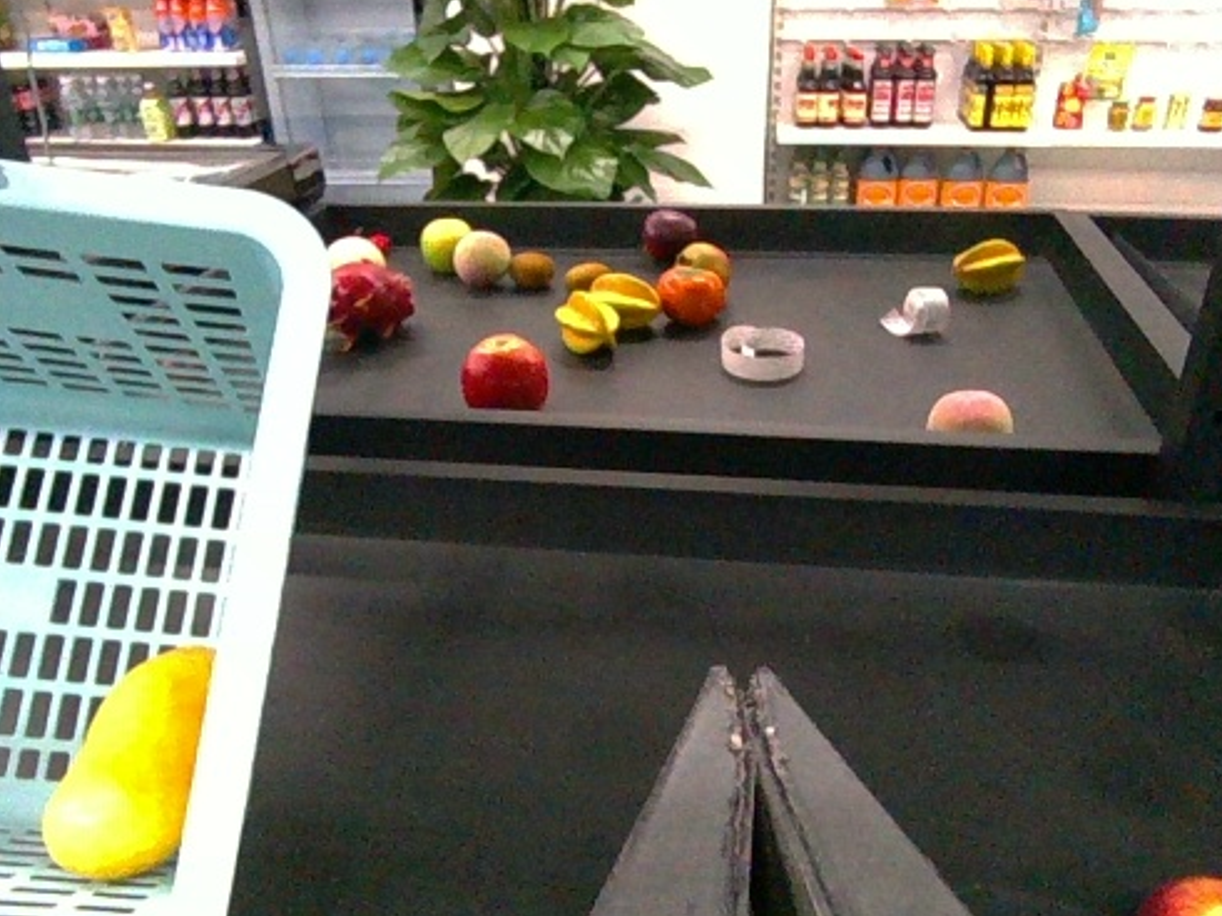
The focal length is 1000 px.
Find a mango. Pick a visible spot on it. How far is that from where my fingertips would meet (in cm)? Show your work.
Where the fingertips would meet: at (714, 693), depth ≈ 10.0 cm
Mango: at (118, 807), depth ≈ 38.0 cm
Ahead = object depth - fingertip depth = 38.0 - 10.0 = 28.0 cm
Right of the fingertips ≈ -20.8 cm
Down from the fingertips ≈ 10.8 cm
Total distance = √(ahead² + right² + down²) = √(28.0² + (-20.8)² + 10.8²) = 36.5 cm
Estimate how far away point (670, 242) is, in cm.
148.9
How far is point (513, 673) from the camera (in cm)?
71.9
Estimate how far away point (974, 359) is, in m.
1.16
